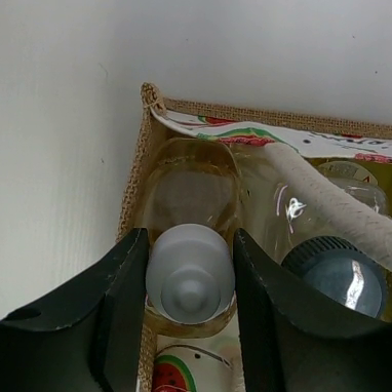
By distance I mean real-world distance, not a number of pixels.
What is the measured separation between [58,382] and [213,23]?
0.914ft

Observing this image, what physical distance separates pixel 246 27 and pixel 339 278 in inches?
8.50

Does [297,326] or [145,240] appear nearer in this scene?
[297,326]

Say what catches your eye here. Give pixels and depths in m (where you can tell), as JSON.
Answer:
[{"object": "white rope handle", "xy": [386, 240]}, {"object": "dark-capped bottle", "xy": [334, 275], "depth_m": 0.135}, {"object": "clear amber bottle", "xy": [188, 181]}]

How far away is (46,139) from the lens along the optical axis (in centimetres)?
30.1

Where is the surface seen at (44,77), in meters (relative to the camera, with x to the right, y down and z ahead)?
(-0.113, -0.088, 0.293)

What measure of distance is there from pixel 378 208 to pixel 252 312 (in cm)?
7.6

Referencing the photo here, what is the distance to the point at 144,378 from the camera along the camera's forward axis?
16.8 centimetres

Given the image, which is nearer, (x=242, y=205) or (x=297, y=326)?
(x=297, y=326)

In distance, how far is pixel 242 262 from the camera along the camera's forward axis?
117 millimetres

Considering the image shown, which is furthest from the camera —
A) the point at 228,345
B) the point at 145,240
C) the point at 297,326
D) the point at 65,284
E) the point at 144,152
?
the point at 228,345

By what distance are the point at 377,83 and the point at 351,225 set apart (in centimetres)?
24.4

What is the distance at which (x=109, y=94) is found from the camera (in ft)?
0.970

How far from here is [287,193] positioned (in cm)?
14.8

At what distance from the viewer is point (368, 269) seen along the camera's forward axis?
13.5cm

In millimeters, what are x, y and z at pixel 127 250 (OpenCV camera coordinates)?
(-21, 16, 121)

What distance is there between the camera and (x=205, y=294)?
129 mm

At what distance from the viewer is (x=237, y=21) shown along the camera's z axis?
28.8 cm
